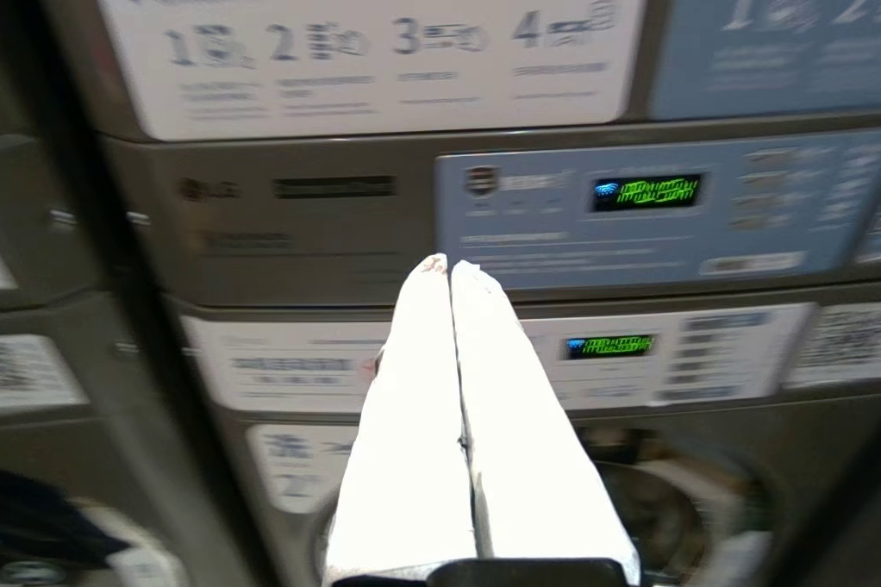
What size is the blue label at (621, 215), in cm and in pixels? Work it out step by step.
Actual size ~ 28.6 cm
Edge pixels: (437, 227), (873, 199)
Size in the image = sqrt((873 - 437)**2 + (227 - 199)**2) = 437 px
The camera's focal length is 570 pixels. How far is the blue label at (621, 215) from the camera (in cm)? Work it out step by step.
Depth = focal length * actual size / size in the image = 570 * 28.6 / 437 = 37.3 cm
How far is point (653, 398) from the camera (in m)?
0.486
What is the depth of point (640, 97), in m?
0.322
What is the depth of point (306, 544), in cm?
66.7
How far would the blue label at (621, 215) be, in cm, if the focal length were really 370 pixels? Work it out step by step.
Depth = focal length * actual size / size in the image = 370 * 28.6 / 437 = 24.2 cm
